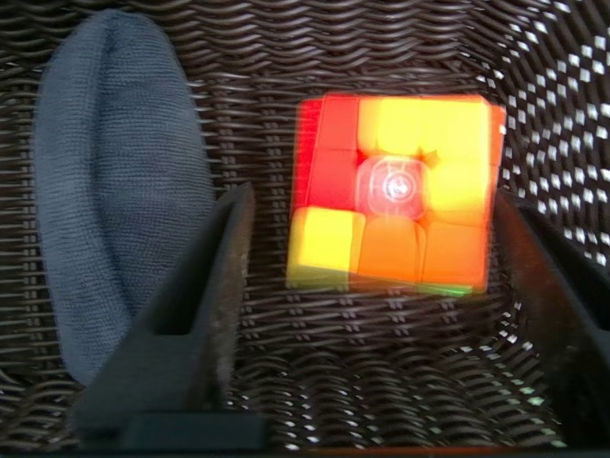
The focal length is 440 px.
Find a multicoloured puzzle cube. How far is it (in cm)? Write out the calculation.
Position in the image: (397, 154)
Endpoints: (294, 186), (493, 196)
Size in pixels = sqrt((493 - 294)^2 + (196 - 186)^2) = 199 px
Real size: about 6.2 cm
Depth = focal length * real size / size in pixels = 440 * 6.2 / 199 = 13.7 cm
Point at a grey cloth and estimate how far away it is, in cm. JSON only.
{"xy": [124, 188], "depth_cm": 13.5}
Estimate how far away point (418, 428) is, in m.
0.148
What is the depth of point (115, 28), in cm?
13.9
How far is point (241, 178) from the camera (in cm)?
19.0
